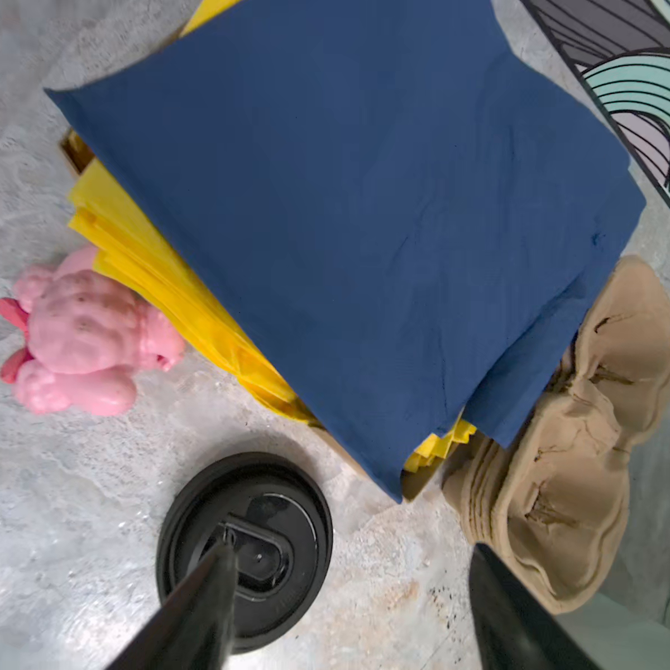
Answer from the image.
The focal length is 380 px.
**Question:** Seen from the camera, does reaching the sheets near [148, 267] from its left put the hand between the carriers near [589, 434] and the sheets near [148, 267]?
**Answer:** no

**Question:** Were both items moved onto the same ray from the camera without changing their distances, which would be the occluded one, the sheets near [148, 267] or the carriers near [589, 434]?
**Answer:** the carriers

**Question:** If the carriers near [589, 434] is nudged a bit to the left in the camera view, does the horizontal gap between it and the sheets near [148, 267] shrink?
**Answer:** yes

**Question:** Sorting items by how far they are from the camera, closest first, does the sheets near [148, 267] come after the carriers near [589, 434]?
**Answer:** no

